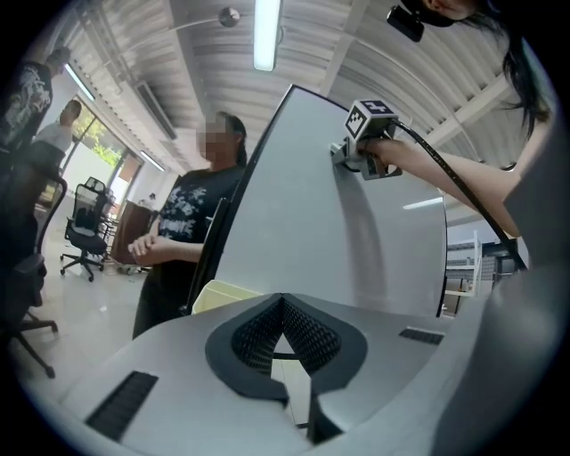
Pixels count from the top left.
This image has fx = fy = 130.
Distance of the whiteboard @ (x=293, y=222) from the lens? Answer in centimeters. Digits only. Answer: 30.2
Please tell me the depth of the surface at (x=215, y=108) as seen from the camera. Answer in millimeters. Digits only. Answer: 1630
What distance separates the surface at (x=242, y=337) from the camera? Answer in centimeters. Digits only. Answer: 5.8
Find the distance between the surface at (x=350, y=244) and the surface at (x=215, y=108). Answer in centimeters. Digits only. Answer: 269.8
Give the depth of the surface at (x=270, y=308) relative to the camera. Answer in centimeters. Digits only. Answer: 8.5
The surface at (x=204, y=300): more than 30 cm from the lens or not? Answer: no
